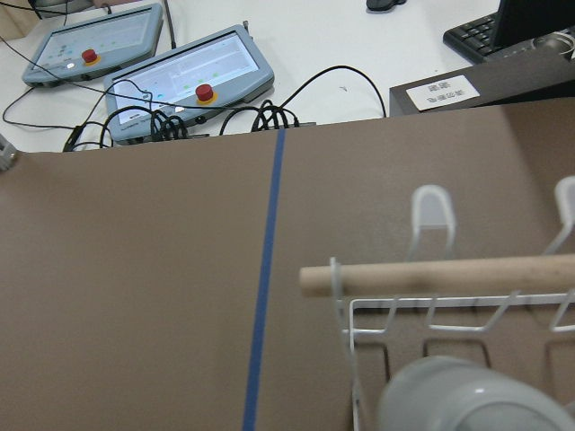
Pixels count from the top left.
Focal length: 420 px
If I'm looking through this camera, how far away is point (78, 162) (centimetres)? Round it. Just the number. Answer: 55
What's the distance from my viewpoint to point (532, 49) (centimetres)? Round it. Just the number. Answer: 57
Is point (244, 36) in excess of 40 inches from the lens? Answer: Nope.
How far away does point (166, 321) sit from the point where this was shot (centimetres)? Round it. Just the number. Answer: 38
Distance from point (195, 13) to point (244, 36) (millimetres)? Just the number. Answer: 262
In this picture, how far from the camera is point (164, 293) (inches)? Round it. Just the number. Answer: 16
